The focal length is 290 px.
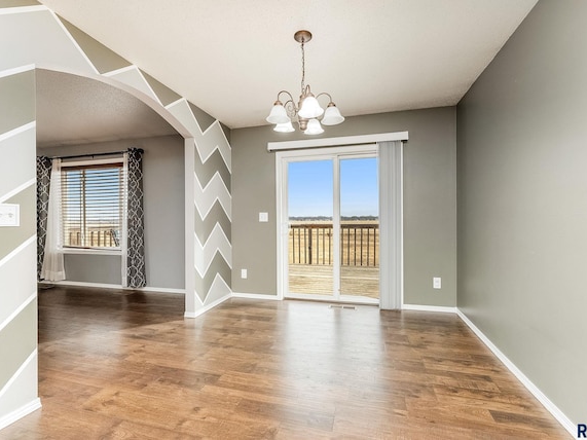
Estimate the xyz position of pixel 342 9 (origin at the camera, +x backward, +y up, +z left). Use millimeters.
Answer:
(-1816, 1310, -309)

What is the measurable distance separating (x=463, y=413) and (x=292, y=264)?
3161mm

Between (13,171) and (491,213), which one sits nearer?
(13,171)

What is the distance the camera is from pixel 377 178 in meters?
3.63

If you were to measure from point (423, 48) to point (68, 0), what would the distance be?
94.4 inches

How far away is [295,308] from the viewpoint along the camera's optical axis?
357 cm

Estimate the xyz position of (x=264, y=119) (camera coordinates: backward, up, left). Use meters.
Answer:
(-3.81, 1.31, 0.37)

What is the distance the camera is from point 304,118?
1972 millimetres

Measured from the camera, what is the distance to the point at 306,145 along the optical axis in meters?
3.82

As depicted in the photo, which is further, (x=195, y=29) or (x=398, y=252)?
(x=398, y=252)

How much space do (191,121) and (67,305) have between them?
9.56 ft

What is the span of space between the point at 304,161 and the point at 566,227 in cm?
292

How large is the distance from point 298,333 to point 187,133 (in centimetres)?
242

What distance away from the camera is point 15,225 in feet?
5.19

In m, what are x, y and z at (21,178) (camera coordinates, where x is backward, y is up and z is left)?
(-1.61, 0.23, 1.50)

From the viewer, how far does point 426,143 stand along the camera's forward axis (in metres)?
3.46

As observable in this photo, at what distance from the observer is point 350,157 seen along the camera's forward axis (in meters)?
3.81

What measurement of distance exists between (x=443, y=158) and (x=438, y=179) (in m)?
0.24

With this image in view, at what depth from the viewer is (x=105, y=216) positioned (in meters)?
4.81

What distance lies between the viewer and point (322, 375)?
6.68 feet

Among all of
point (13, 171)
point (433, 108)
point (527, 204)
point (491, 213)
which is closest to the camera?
point (13, 171)

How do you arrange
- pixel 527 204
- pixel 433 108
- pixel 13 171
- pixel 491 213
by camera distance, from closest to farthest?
pixel 13 171, pixel 527 204, pixel 491 213, pixel 433 108

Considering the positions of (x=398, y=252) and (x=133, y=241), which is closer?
(x=398, y=252)
